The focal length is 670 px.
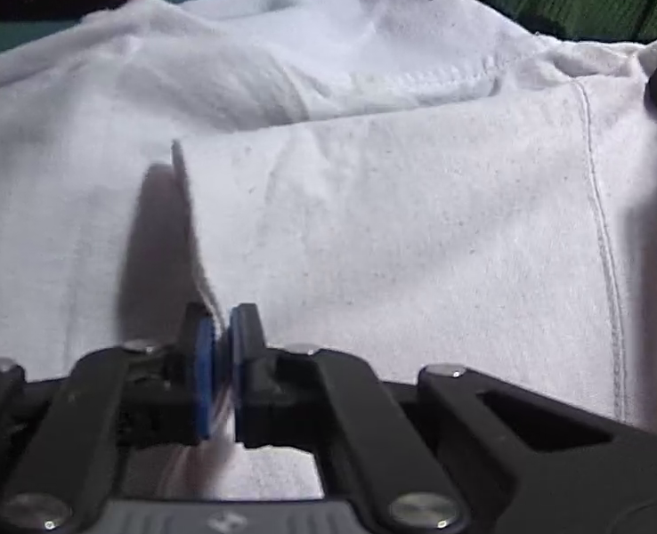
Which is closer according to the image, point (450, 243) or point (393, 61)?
point (450, 243)

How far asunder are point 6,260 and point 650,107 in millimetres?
223

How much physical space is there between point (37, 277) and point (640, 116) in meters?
0.209

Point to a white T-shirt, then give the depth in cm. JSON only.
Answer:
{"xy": [0, 188], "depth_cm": 16.6}

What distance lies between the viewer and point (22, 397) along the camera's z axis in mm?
89

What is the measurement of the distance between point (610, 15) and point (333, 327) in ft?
0.699

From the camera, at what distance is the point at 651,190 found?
0.699ft

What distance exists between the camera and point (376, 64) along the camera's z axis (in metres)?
0.254

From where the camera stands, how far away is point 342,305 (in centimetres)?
18.3

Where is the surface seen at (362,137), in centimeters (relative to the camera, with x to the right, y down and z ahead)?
(1.1, -4.0, 20.5)

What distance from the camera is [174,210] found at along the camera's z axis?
18.1 cm

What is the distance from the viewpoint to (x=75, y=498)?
0.063m

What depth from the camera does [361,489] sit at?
72mm

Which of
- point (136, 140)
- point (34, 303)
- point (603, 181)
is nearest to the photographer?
point (34, 303)

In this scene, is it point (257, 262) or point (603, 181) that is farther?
point (603, 181)

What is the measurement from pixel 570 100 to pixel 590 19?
0.086 m

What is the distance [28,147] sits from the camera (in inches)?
6.77

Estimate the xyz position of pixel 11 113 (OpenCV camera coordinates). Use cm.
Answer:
(-9.6, -4.5, 18.1)
